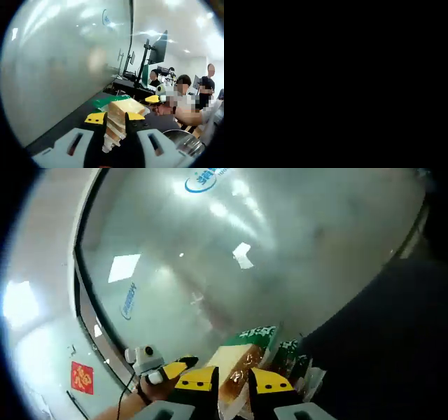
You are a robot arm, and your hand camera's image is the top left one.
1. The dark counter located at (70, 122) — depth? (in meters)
0.246 meters
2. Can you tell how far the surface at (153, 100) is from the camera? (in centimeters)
21.7 centimeters
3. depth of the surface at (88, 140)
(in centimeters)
4.7 centimeters
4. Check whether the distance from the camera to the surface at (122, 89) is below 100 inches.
yes
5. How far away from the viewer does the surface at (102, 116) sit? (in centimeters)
9.3 centimeters
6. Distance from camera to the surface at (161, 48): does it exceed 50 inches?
no
